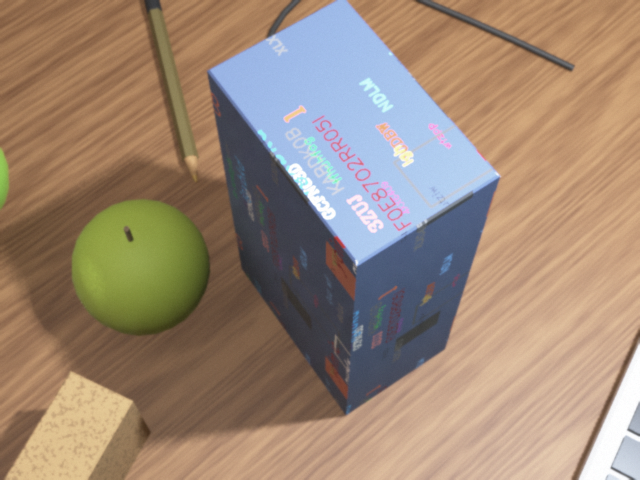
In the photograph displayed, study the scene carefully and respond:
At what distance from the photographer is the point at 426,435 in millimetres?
447

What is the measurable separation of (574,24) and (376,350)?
0.252m

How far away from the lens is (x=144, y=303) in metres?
0.426

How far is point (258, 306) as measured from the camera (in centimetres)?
47.5

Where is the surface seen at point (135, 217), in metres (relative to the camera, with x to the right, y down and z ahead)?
(-0.080, -0.010, 0.433)

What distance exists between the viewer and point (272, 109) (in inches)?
12.99

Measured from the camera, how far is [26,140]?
516 mm

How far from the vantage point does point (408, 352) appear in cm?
42.8

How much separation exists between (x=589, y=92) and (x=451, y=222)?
236 mm

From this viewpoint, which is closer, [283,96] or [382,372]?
[283,96]

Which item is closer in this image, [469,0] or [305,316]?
[305,316]

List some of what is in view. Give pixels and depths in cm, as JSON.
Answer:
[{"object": "pencil", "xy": [172, 86], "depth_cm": 52.1}]

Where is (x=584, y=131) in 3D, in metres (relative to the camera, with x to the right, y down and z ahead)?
(0.137, -0.056, 0.518)

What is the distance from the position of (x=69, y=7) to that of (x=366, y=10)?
0.165 m

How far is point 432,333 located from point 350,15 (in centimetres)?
14.7

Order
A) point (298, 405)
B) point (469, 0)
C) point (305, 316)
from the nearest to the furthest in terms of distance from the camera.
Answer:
point (305, 316)
point (298, 405)
point (469, 0)

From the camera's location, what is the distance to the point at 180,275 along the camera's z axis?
43.0cm

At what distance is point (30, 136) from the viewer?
0.517m
